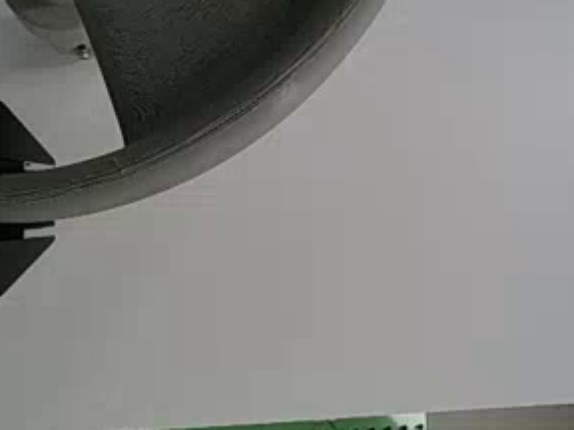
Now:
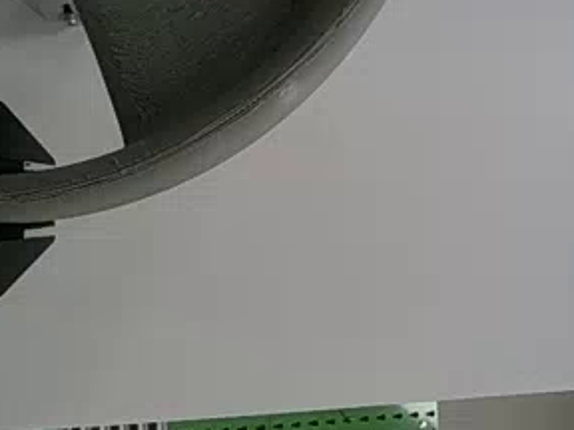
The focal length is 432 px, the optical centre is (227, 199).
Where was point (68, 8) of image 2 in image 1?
[82, 46]
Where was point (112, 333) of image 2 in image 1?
[113, 345]
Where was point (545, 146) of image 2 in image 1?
[519, 176]
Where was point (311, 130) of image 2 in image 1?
[303, 158]
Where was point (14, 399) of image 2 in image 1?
[20, 405]
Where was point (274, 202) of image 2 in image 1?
[266, 224]
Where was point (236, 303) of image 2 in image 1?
[229, 318]
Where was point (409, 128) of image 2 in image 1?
[394, 157]
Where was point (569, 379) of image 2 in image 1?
[539, 394]
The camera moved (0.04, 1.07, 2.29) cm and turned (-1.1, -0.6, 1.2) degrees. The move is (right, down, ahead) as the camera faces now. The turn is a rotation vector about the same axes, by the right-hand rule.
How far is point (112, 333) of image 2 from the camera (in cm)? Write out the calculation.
In image 1: (113, 345)
Lens distortion: small
Corrected for the turn = (113, 345) rotated by (1.1, 0.6, -1.2) degrees = (121, 338)
Parallax in x = 121 - 112 = 9 px, too small to triangulate
Depth ~ 29.1 cm
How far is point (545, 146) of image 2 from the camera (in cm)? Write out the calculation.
In image 1: (519, 176)
Lens distortion: small
Corrected for the turn = (519, 176) rotated by (1.1, 0.6, -1.2) degrees = (525, 161)
Parallax in x = 525 - 545 = -20 px
Pixels from centre = 525 - 227 = 298 px
Depth = (focal length * move right - pixels from centre * move ahead) / parallax = (432 * 0.04 - 298 * 2.29) / (-20) = (17.28 - 682.42) / (-20) = -665.14 / (-20) = 33.3 cm
